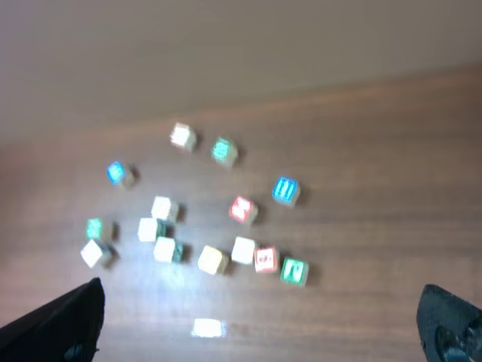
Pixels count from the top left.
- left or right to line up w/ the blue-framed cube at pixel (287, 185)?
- My answer: right.
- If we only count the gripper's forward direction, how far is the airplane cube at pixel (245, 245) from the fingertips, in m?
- Close to 0.316 m.
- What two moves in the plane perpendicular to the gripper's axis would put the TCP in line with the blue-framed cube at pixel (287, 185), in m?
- You'd move 0.037 m right and 0.137 m down.
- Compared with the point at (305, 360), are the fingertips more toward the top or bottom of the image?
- The fingertips are nearer the top of the image than the point at (305, 360).
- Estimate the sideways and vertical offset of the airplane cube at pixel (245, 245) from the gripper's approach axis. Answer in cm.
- Move the gripper 2.5 cm left and 21.0 cm down.
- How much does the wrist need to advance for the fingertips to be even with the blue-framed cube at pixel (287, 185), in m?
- 0.365 m from the fingertips.
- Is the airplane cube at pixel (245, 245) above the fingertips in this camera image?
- Yes.
